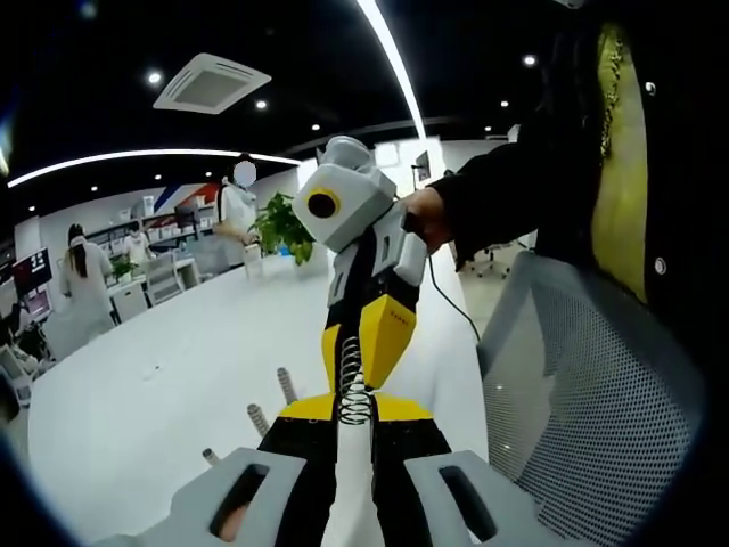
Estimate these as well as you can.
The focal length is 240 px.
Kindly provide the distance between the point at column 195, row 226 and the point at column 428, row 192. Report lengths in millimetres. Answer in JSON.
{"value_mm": 4509}
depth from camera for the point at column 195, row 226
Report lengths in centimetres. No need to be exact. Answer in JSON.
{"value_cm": 349}
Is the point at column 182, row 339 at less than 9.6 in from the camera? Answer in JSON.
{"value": false}
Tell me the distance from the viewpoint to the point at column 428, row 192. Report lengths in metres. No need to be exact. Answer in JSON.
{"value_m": 0.24}
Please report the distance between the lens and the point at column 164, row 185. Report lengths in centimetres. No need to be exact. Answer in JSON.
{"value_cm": 382}
